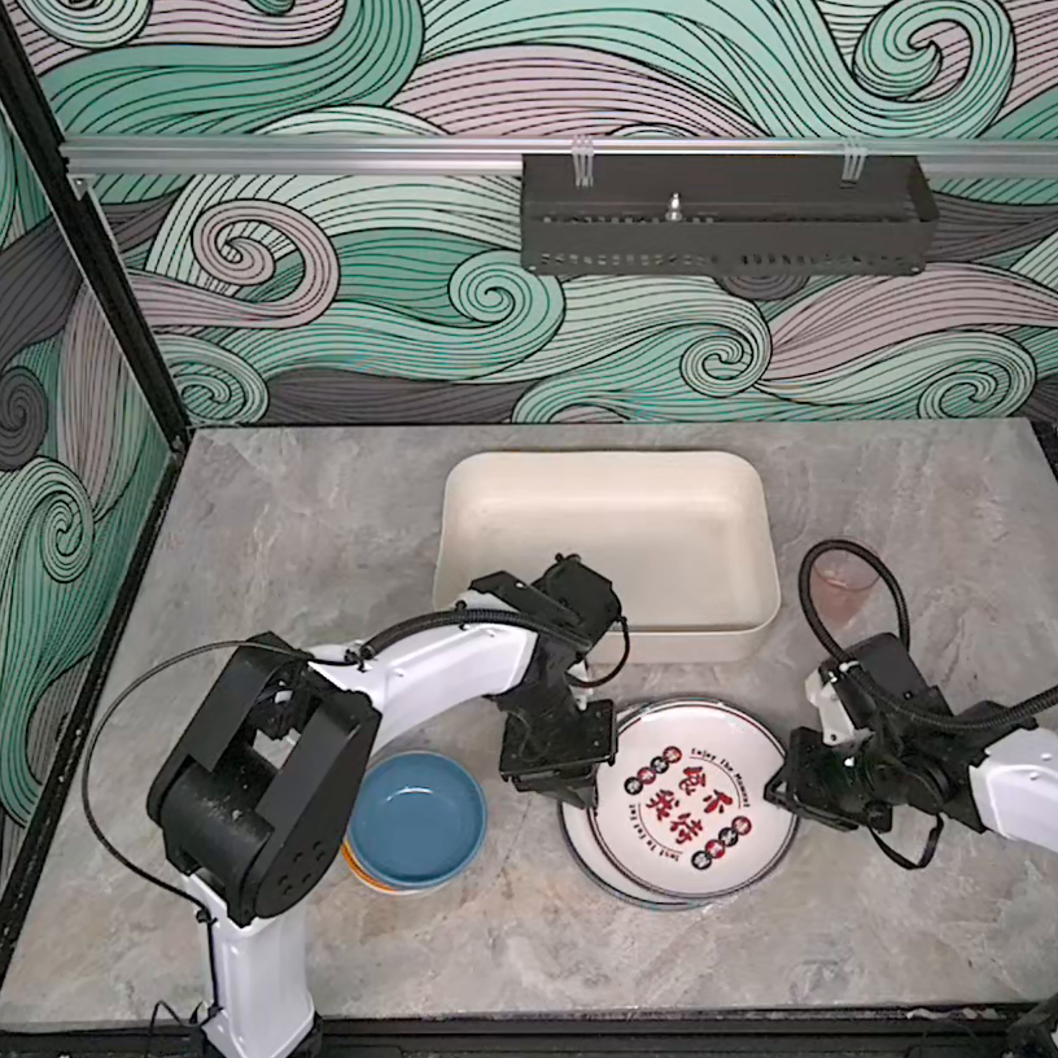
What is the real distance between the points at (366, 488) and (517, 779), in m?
0.509
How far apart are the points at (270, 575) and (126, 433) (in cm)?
28.3
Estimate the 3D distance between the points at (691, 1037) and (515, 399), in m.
0.780
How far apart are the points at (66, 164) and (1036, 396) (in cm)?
119.5
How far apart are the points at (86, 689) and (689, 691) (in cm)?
67.1
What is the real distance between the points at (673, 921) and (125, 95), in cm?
96.1
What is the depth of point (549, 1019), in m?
0.812
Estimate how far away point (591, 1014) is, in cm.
81.5
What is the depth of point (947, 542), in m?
1.134
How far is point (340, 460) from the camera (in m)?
1.215
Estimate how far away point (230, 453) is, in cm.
122.1
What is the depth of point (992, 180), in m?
1.034
